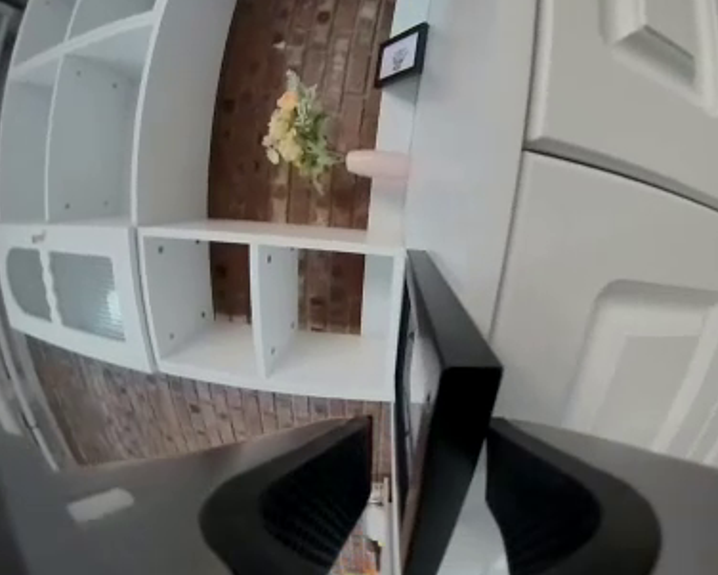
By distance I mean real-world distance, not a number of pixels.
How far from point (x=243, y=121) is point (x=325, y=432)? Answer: 857 mm
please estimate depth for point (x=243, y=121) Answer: 719 mm
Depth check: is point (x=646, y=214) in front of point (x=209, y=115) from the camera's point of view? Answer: yep
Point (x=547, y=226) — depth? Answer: 93 mm
